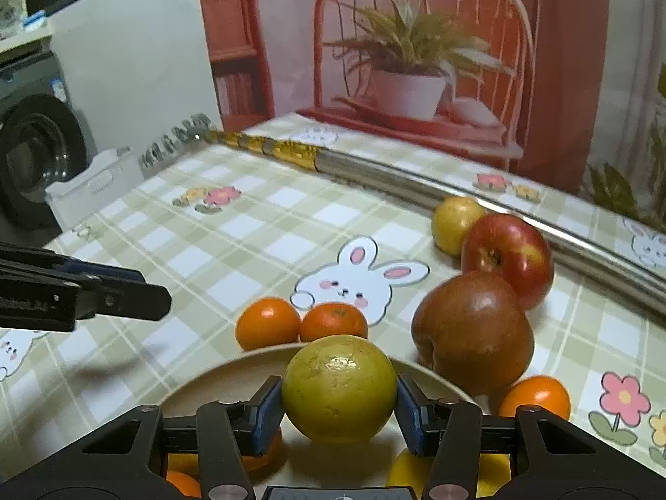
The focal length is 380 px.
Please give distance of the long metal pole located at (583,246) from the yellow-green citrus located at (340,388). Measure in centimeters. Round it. 25 cm
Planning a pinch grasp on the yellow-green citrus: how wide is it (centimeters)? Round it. 4 cm
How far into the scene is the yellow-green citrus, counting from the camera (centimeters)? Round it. 12 cm
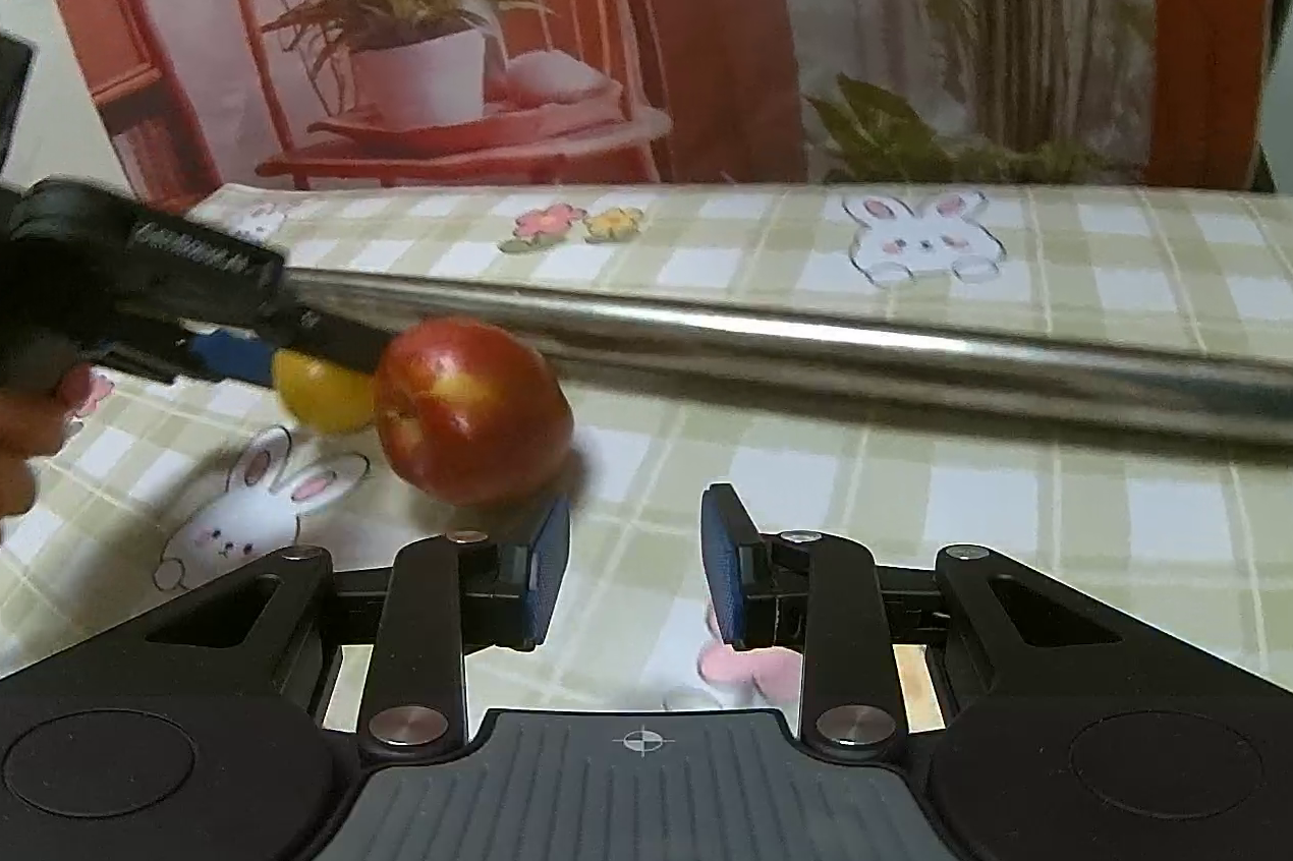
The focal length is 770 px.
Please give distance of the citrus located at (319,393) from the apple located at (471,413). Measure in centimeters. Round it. 9 cm
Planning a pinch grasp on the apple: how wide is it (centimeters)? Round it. 7 cm
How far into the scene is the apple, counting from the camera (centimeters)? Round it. 23 cm
